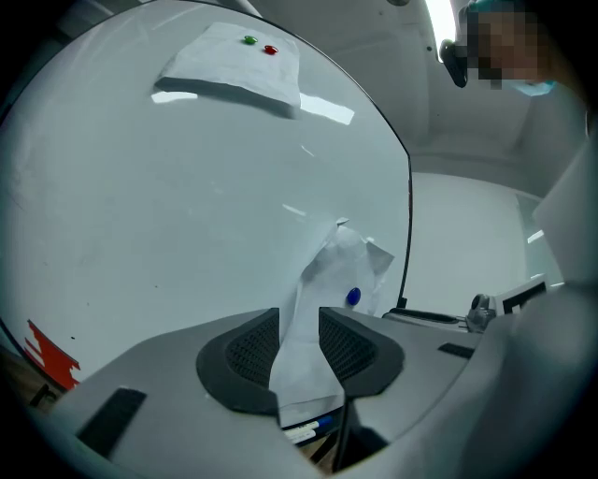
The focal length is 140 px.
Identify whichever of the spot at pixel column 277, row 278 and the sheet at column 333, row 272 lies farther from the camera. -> sheet at column 333, row 272
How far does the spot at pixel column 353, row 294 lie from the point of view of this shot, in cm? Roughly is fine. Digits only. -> 21
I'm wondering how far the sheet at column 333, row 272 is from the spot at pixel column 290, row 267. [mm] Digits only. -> 67
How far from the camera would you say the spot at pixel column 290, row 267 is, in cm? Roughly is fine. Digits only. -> 15
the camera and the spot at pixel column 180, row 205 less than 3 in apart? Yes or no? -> No
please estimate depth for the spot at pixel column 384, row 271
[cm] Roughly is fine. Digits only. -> 27
